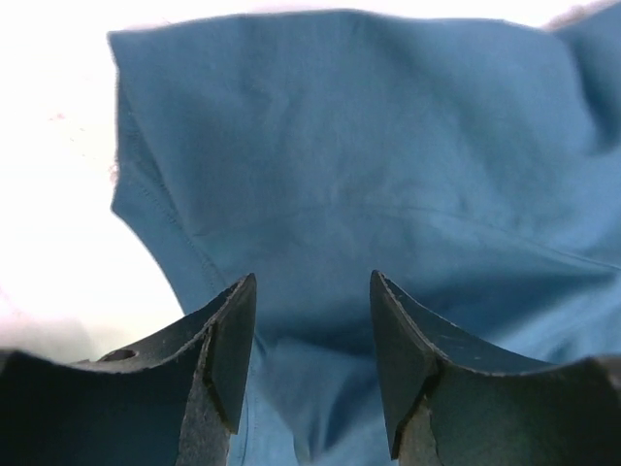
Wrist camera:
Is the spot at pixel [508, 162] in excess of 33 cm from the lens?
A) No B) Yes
A)
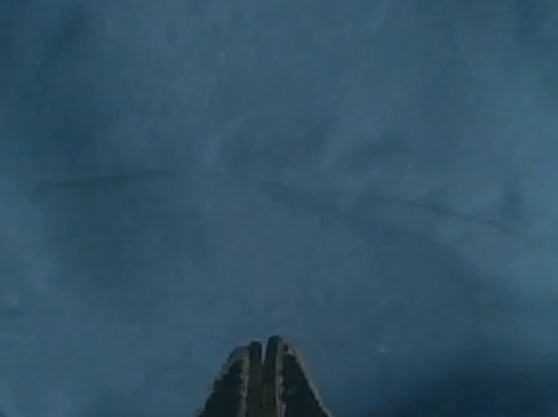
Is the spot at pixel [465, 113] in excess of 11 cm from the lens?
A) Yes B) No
A)
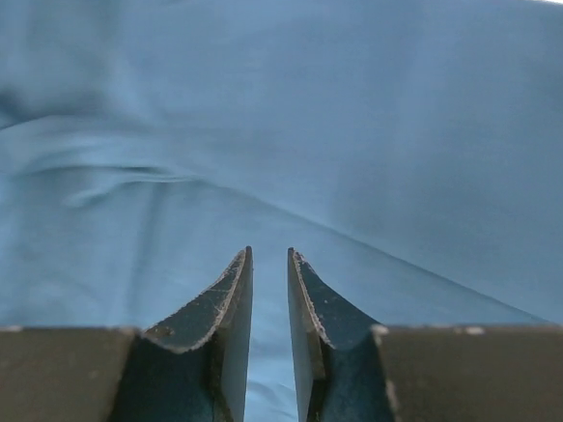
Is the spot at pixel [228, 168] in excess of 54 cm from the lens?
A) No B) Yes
A)
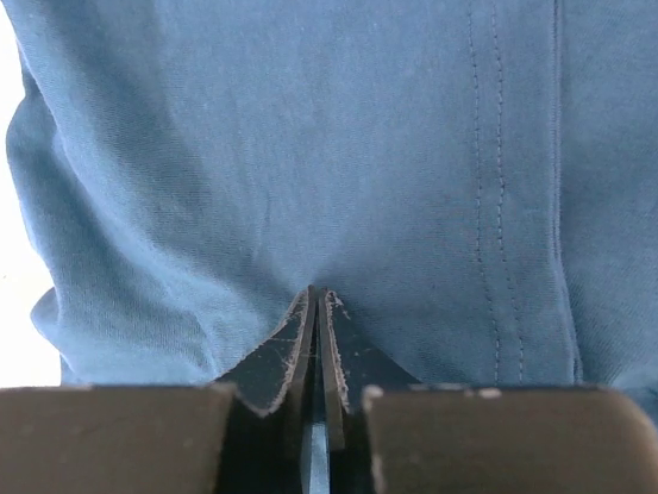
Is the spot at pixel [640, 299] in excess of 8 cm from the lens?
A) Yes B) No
A)
